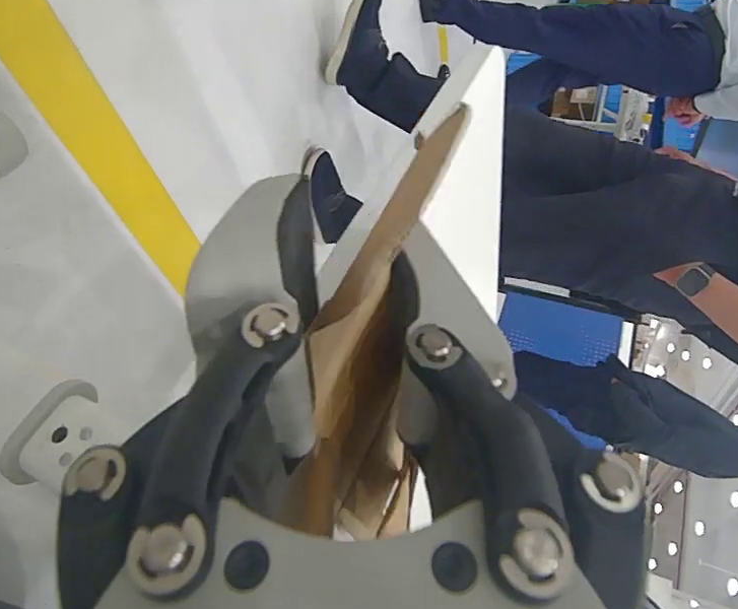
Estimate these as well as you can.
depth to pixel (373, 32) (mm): 1133
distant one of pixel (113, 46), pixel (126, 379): pixel (126, 379)
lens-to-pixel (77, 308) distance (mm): 744
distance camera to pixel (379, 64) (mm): 1160
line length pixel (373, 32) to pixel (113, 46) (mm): 685
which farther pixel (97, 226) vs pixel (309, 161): pixel (309, 161)
